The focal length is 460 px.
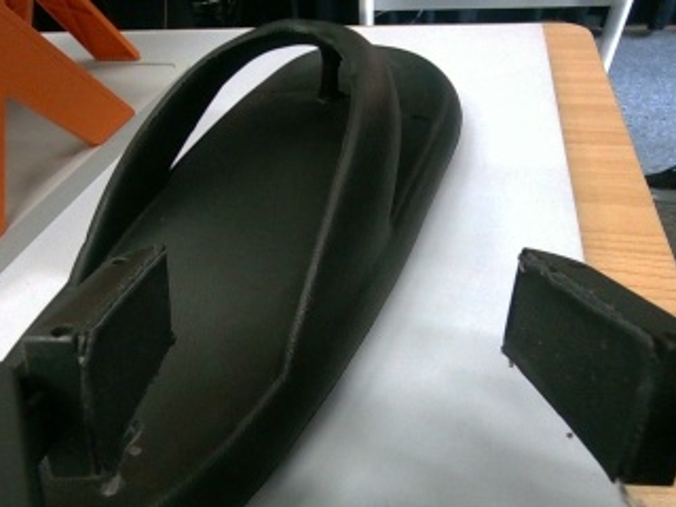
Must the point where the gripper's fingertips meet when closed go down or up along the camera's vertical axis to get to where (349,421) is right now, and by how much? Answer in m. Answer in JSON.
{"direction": "down", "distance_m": 0.042}

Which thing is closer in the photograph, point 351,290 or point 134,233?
point 351,290

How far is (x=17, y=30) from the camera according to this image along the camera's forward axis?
17.8cm

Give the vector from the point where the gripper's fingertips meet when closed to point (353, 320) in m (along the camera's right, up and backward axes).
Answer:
(0.007, -0.012, -0.019)

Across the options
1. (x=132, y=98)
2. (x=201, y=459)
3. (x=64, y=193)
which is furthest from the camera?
(x=132, y=98)

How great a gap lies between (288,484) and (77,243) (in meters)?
0.142

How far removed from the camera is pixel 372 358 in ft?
0.488

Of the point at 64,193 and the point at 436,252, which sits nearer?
the point at 436,252

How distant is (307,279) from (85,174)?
16.4 cm

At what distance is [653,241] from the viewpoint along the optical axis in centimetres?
20.6

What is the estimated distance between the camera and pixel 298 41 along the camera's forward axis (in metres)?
0.200

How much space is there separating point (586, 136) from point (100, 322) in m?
0.279

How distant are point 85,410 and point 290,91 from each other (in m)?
0.219

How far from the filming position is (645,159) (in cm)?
129.4

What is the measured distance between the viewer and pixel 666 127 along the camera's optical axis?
55.15 inches

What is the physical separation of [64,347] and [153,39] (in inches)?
15.93

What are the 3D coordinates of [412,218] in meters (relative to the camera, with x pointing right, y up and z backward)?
(0.026, 0.012, -0.165)

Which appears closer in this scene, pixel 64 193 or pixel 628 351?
pixel 628 351

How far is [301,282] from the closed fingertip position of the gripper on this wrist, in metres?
0.039

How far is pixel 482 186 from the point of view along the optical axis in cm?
21.2

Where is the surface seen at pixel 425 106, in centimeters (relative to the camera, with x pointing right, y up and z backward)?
(4.1, 7.1, -22.6)

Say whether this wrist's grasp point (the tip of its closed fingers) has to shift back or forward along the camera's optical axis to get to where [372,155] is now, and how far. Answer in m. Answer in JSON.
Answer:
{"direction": "forward", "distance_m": 0.035}

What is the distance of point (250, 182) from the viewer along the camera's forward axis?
0.192m

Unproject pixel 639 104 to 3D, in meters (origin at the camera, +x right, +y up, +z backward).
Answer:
(0.923, 0.461, -1.507)

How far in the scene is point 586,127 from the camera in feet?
0.906

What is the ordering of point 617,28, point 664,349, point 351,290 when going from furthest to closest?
point 617,28 > point 351,290 > point 664,349

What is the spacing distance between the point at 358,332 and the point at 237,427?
43mm
